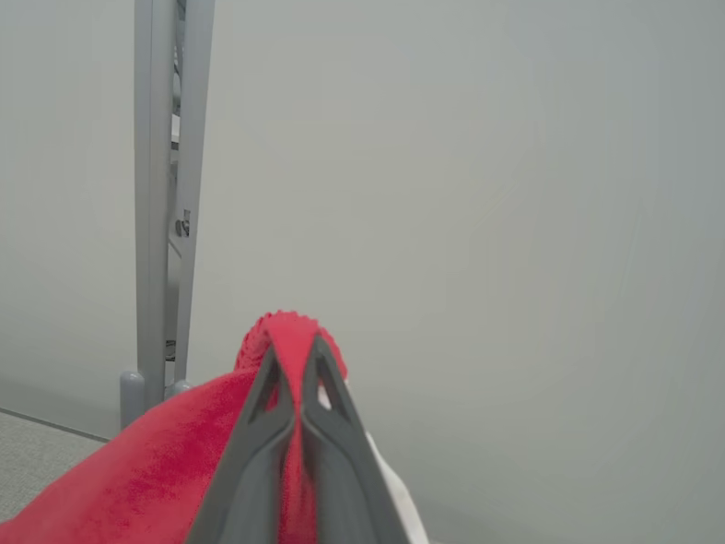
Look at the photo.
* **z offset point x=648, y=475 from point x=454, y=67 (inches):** 5.4
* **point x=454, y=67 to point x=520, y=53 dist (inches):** 2.1
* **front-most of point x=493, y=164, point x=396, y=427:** point x=493, y=164
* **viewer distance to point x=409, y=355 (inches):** 20.2
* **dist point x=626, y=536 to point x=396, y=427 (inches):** 13.4
